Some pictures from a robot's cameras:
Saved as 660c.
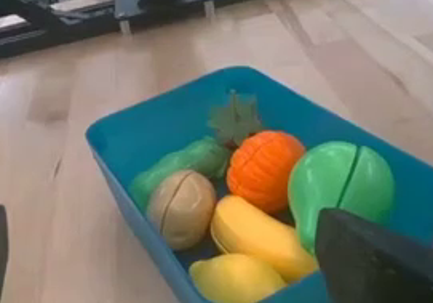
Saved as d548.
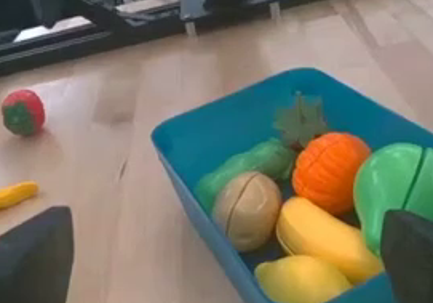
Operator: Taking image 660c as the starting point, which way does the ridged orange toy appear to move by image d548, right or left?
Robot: Right.
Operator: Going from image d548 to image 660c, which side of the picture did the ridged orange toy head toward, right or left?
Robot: Left.
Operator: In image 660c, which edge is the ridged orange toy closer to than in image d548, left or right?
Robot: Left.
